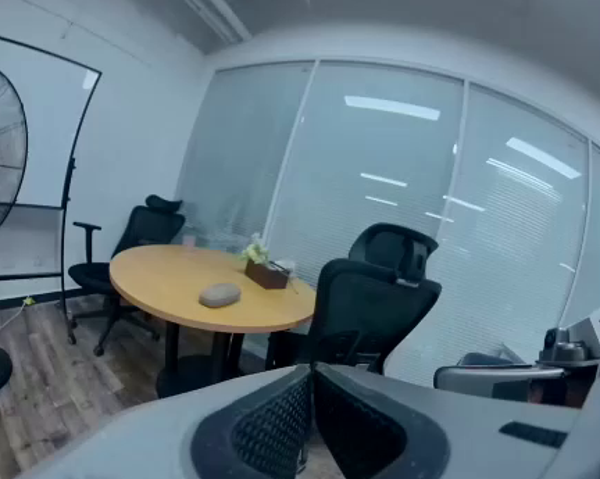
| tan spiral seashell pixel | not found |
